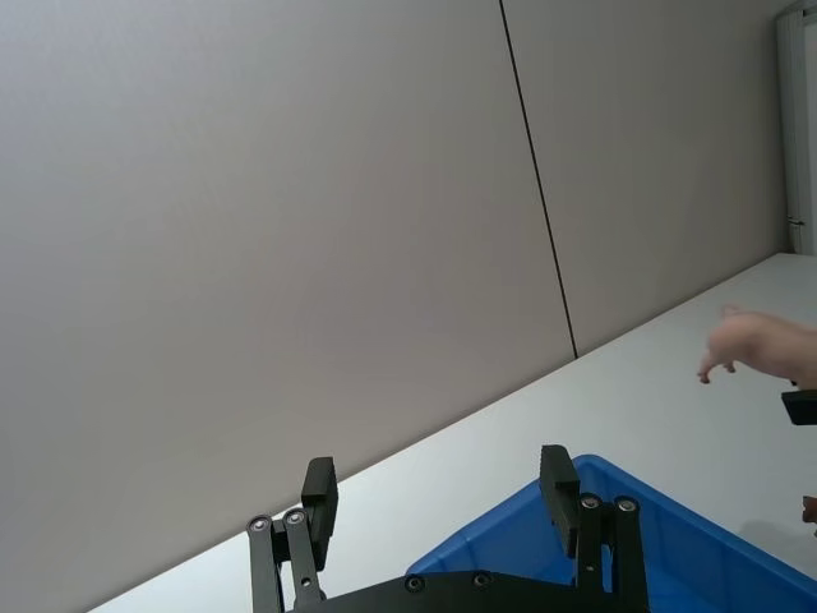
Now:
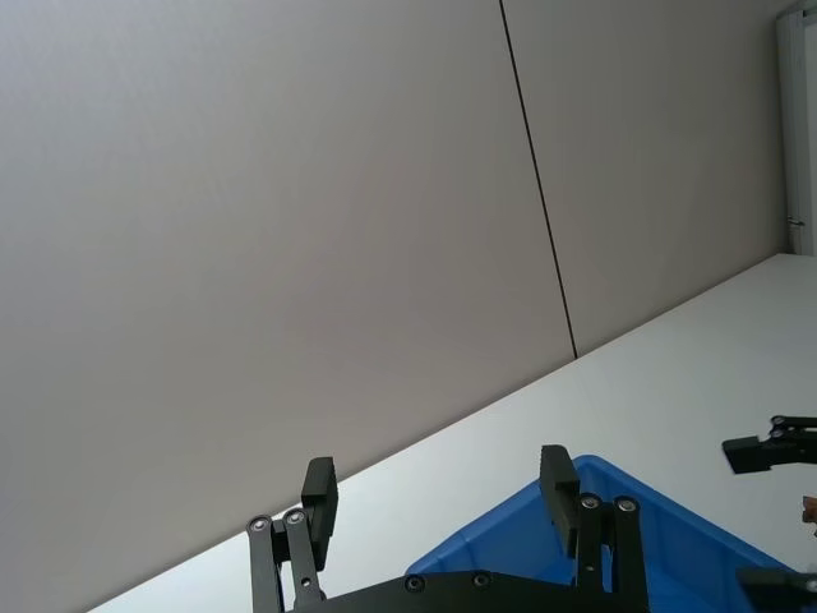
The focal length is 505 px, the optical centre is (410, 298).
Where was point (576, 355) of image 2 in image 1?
[576, 355]
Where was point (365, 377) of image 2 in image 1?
[365, 377]
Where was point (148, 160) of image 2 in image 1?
[148, 159]
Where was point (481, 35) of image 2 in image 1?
[481, 34]
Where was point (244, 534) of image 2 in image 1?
[244, 534]
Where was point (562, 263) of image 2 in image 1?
[562, 263]
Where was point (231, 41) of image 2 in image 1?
[231, 41]
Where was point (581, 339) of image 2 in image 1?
[581, 338]
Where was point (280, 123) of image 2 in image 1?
[280, 122]
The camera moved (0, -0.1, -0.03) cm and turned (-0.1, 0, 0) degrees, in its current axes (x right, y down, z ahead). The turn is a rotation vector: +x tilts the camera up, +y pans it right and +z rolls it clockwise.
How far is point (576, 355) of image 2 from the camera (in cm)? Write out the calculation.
Same point in image 1: (576, 355)
Lens distortion: small
Without the rotation = (576, 355) rotated by (0.1, 0, 0) degrees = (576, 354)
Parallax in y = 354 - 355 = -1 px, too small to triangulate
Depth by eye ≈ 69.0 cm
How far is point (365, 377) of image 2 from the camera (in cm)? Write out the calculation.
Same point in image 1: (365, 377)
Lens distortion: small
Without the rotation = (365, 377) rotated by (0.1, 0, 0) degrees = (365, 376)
Parallax in y = 376 - 377 = -1 px, too small to triangulate
Depth by eye ≈ 57.5 cm
